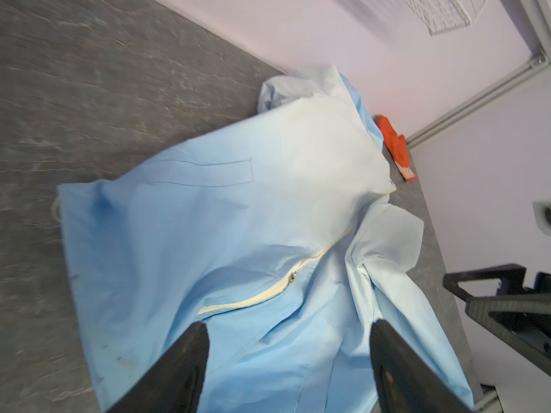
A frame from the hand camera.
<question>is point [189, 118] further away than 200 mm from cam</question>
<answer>yes</answer>
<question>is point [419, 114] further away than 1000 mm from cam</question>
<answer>no</answer>
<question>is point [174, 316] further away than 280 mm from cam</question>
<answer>no</answer>
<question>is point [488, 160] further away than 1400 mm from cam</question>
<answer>no</answer>
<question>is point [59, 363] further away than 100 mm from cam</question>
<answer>yes</answer>
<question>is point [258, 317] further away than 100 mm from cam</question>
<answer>yes</answer>
